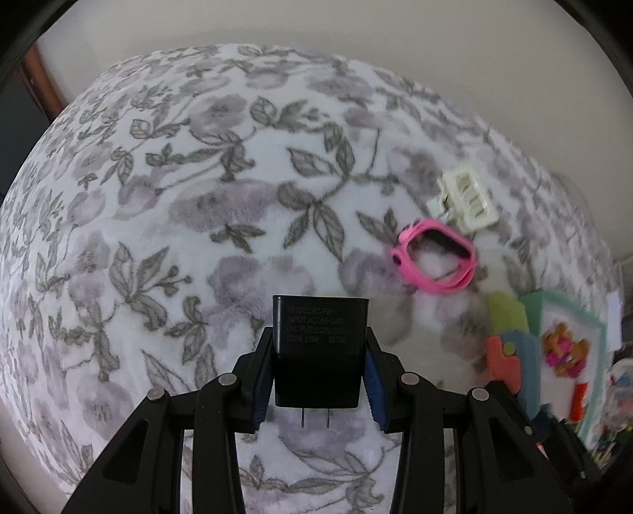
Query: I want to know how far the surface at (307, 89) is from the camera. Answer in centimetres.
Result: 20.7 centimetres
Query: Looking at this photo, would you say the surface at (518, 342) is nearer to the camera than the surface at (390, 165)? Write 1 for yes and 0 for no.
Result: 1
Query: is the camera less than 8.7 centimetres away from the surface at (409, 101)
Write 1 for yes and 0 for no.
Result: 0
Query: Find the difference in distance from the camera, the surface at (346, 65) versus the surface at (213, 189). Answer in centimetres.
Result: 6.8 centimetres
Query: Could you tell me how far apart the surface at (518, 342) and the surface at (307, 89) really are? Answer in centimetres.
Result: 29.7 centimetres
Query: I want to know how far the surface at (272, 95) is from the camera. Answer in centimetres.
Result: 20.1 centimetres
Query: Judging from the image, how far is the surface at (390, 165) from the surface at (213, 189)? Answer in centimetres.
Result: 14.3 centimetres
